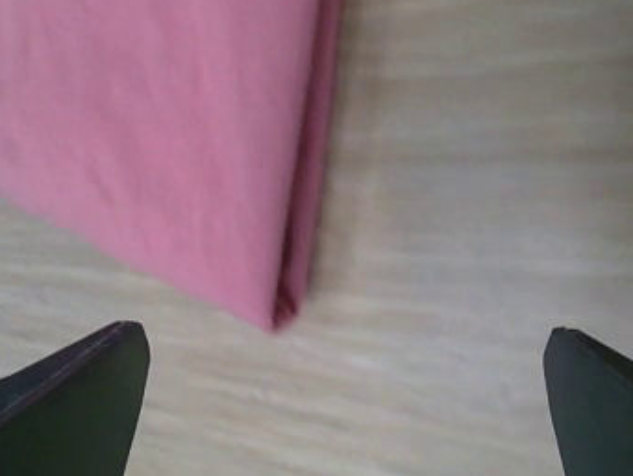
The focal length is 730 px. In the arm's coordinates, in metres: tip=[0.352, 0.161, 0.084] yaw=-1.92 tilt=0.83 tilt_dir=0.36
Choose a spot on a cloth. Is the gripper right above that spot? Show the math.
Cloth: at (82, 8)
Going straight down, the gripper lands at: (488, 265)
Gap right in the image ≈ -0.153 m
Gap up in the image ≈ 0.073 m
Image right, in the arm's axes = (cos(yaw), sin(yaw)) = (cos(-1.92), sin(-1.92)) = (-0.342, -0.940)
Image up, in the arm's axes = (-sin(yaw), cos(yaw)) = (0.940, -0.342)
Move = gap right × image right + gap up × image up = -0.153 × (-0.342, -0.940) + 0.073 × (0.940, -0.342) = (0.121, 0.119) m
New position = tip + move = (0.352, 0.161) + (0.121, 0.119) = (0.473, 0.280) m
Distance to move = √(0.121² + 0.119²) = 0.170 m
Lined up (within 0.02 m)? 0.170 ≥ 0.02, so no
